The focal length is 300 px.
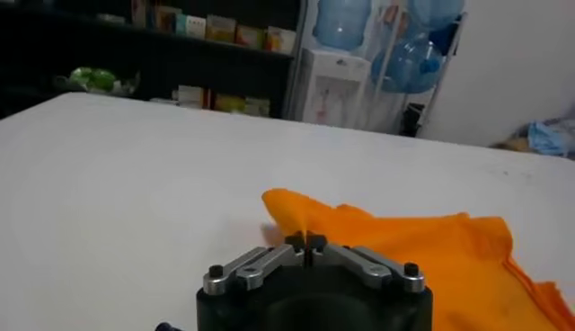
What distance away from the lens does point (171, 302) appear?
0.695ft

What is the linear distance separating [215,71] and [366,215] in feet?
5.18

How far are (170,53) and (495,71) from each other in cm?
207.1

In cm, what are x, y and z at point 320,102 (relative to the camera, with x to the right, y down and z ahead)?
(15.9, -33.3, 151.9)

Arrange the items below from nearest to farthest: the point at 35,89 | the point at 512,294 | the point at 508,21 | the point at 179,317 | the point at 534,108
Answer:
the point at 179,317 → the point at 512,294 → the point at 35,89 → the point at 508,21 → the point at 534,108

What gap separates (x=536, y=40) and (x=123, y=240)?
255.8 centimetres

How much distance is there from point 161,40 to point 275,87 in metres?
0.67

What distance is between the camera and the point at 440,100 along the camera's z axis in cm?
200.9

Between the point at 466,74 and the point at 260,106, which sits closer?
the point at 260,106

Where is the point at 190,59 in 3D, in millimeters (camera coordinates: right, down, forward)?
(-557, -600, 1648)

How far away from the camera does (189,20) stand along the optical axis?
150.7cm

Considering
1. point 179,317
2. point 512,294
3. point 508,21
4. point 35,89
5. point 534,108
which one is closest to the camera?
point 179,317

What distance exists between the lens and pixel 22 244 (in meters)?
0.23

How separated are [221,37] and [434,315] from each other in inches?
63.55

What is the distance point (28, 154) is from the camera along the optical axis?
0.35 metres

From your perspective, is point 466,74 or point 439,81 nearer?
point 439,81

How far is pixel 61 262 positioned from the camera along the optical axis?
0.23 meters

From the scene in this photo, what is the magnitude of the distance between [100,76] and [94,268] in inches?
59.37

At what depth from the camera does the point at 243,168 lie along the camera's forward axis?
0.41 metres

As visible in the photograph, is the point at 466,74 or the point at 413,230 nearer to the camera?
the point at 413,230

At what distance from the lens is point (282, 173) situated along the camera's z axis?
1.364 feet

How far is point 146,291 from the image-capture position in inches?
8.52

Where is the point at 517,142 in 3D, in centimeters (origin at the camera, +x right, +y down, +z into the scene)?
(164.2, -17.7, 210.7)
